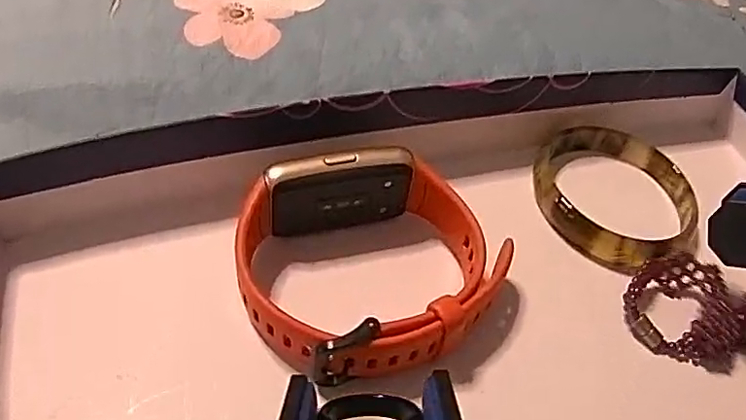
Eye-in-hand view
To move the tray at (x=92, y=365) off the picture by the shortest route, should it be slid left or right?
Left.
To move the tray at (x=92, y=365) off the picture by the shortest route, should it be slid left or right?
Left.
